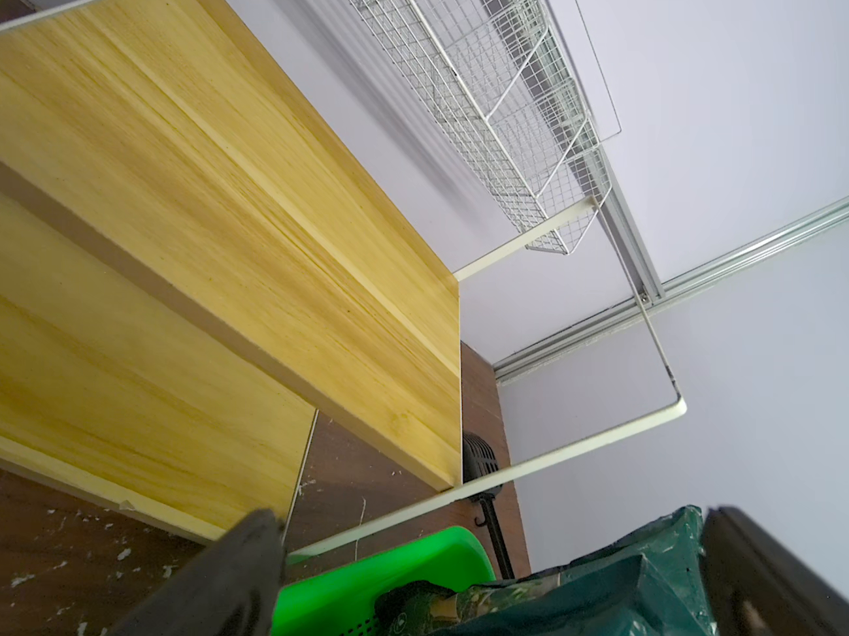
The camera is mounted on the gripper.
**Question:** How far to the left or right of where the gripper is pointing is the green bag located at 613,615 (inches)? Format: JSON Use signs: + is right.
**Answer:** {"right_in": 2.4}

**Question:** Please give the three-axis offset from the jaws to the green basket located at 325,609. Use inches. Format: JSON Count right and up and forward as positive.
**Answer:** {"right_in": -4.6, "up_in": -10.1, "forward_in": 4.9}

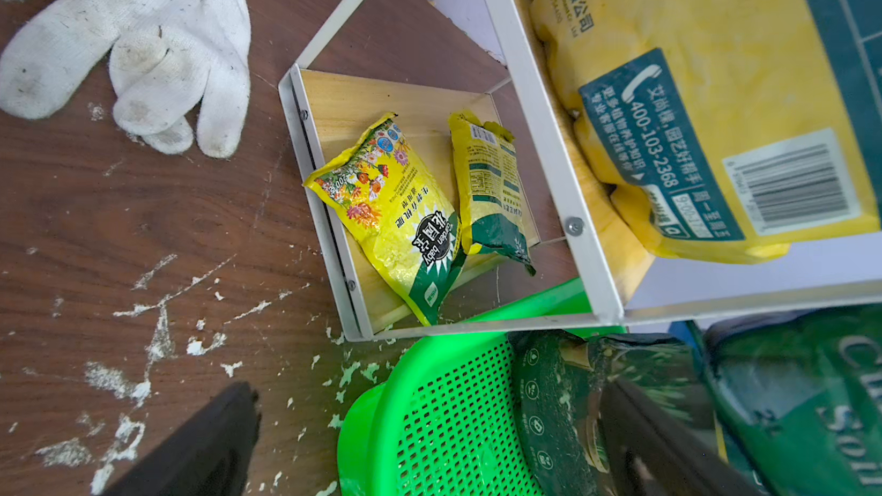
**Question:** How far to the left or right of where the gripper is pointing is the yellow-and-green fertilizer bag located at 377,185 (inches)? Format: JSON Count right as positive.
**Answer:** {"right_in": -1.3}

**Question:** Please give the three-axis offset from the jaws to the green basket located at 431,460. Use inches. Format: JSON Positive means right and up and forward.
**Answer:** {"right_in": 0.3, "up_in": -8.8, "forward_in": 4.2}

